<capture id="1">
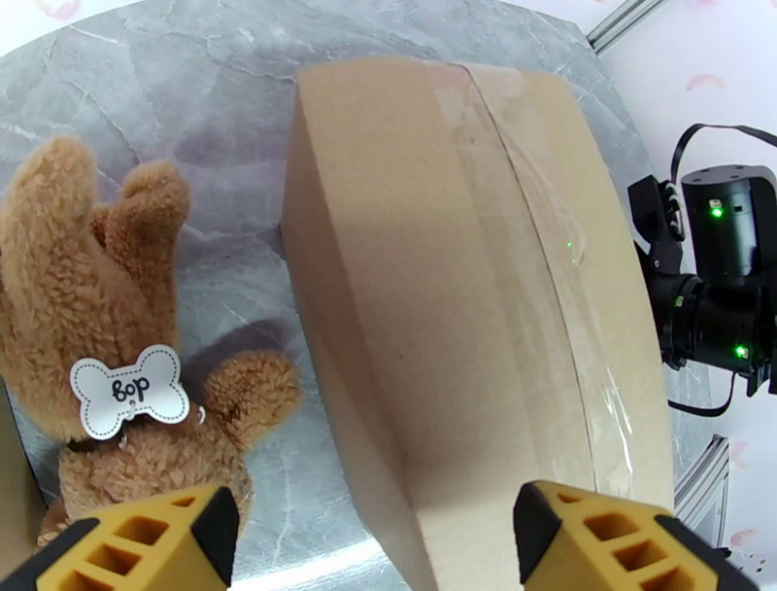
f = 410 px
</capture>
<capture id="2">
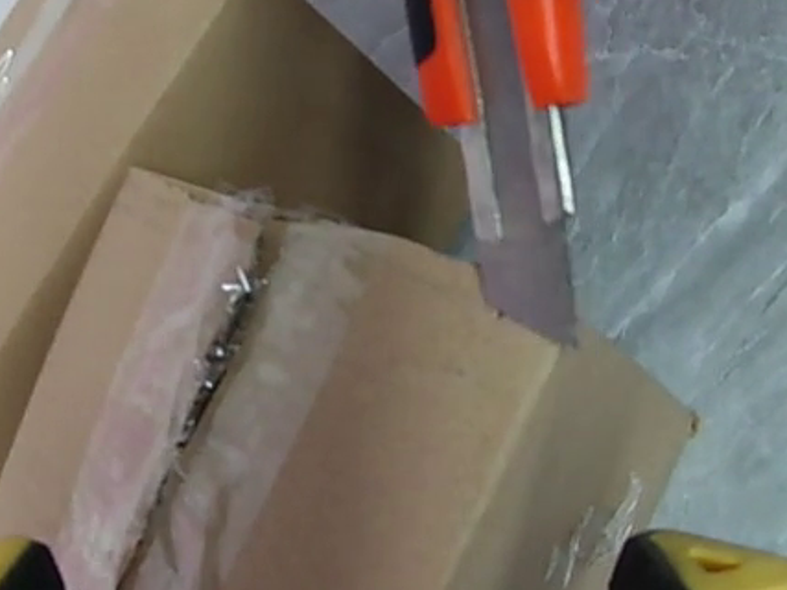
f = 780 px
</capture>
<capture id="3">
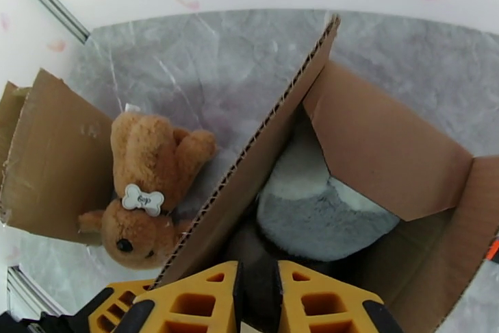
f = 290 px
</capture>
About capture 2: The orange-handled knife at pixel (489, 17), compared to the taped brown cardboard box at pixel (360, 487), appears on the right side in the image.
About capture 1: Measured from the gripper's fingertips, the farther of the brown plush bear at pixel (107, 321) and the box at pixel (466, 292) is the brown plush bear.
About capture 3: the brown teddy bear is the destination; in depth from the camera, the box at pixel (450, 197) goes farther
